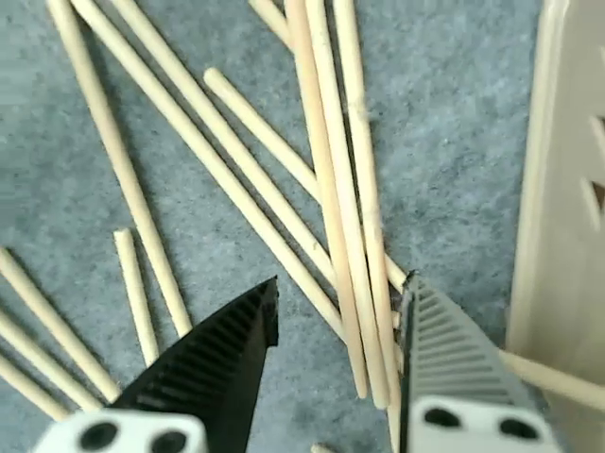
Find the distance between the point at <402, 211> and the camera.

144 millimeters.

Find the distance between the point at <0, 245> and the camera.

159 millimeters.

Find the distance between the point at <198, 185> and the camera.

146 millimeters.

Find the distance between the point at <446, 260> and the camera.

150 millimeters.

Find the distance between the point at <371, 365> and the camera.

157 millimeters.

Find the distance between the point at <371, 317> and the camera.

152 millimeters.

